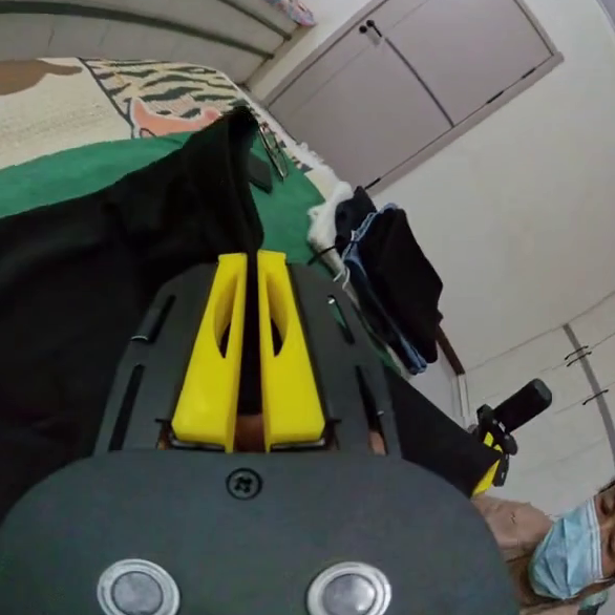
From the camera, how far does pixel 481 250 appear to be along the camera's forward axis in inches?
99.16

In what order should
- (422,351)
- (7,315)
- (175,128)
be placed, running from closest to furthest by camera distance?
1. (7,315)
2. (175,128)
3. (422,351)

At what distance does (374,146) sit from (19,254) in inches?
102.19

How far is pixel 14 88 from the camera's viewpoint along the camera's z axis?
21.4 cm

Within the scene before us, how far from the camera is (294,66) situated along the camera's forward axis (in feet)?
6.336

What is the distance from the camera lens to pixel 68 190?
0.269 metres

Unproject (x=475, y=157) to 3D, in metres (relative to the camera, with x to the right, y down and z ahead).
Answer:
(1.473, -1.168, 2.091)

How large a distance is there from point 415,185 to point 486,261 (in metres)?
1.013

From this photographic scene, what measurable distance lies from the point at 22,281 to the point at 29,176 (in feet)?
0.513

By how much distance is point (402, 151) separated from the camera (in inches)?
88.06

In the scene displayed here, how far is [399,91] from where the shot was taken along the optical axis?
1.941 m

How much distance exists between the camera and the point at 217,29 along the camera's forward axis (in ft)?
3.728

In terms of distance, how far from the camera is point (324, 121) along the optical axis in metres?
2.200

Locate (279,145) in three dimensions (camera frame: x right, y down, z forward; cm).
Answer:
(-7.4, -50.0, 82.4)

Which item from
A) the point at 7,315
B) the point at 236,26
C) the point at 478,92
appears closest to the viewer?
the point at 7,315

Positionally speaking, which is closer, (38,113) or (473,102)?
(38,113)

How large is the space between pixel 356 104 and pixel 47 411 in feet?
8.720

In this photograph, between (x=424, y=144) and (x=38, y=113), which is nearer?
(x=38, y=113)

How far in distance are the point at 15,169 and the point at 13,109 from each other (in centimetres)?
14.1

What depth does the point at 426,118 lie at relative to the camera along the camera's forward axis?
2.021 metres

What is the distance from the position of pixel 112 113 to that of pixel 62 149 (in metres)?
0.158

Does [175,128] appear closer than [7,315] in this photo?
No

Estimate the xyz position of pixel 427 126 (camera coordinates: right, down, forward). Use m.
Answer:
(1.056, -1.424, 2.060)
